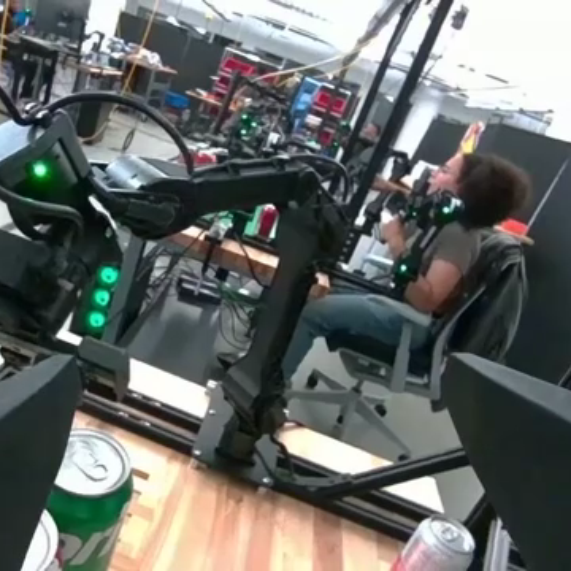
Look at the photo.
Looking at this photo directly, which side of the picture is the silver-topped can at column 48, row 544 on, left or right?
left
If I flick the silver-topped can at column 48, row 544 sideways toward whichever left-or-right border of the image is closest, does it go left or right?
left
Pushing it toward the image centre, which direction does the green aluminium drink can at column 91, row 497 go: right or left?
right
